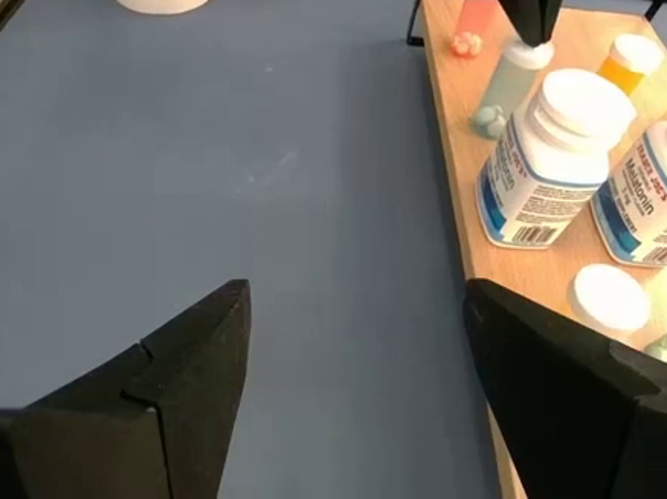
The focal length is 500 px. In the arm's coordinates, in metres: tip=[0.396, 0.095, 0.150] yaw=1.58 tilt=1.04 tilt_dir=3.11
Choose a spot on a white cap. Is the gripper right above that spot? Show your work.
White cap: at (609, 299)
Where the gripper would land: (322, 469)
Offset right in the image ≈ 0.095 m
Offset up in the image ≈ 0.034 m
Image right, in the arm's axes = (cos(yaw), sin(yaw)) = (cos(1.58), sin(1.58)) = (-0.009, 1.000)
Image up, in the arm's axes = (-sin(yaw), cos(yaw)) = (-1.000, -0.009)
Move = offset right × image right + offset up × image up = 0.095 × (-0.009, 1.000) + 0.034 × (-1.000, -0.009) = (-0.035, 0.095) m
New position = tip + move = (0.396, 0.095) + (-0.035, 0.095) = (0.361, 0.190) m
Distance to move = √((-0.035)² + 0.095²) = 0.101 m
Lined up (within 0.02 m)? 0.101 ≥ 0.02, so no
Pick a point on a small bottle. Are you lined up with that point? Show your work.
Small bottle: at (545, 170)
Where the gripper would land: (322, 469)
Offset right in the image ≈ 0.090 m
Offset up in the image ≈ 0.098 m
Image right, in the arm's axes = (cos(yaw), sin(yaw)) = (cos(1.58), sin(1.58)) = (-0.009, 1.000)
Image up, in the arm's axes = (-sin(yaw), cos(yaw)) = (-1.000, -0.009)
Move = offset right × image right + offset up × image up = 0.090 × (-0.009, 1.000) + 0.098 × (-1.000, -0.009) = (-0.099, 0.089) m
New position = tip + move = (0.396, 0.095) + (-0.099, 0.089) = (0.297, 0.184) m
Distance to move = √((-0.099)² + 0.089²) = 0.133 m
Lined up (within 0.02 m)? 0.133 ≥ 0.02, so no
